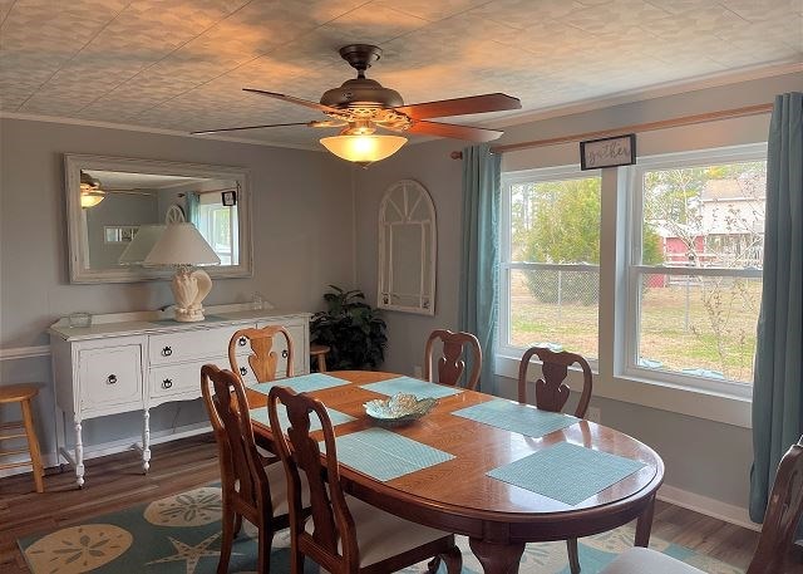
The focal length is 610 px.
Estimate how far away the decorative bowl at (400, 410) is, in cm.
244.1
